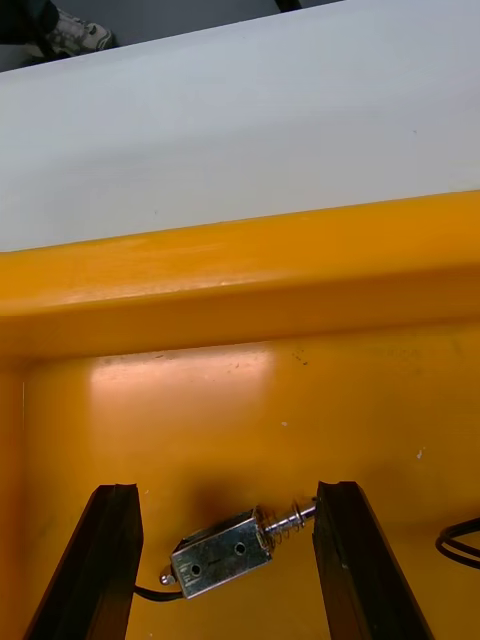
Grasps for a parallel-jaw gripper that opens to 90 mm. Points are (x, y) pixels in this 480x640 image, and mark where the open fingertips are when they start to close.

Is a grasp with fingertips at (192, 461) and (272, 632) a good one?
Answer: Yes

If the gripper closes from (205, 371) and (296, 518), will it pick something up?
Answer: No

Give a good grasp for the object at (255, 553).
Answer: [[207, 488], [255, 600]]

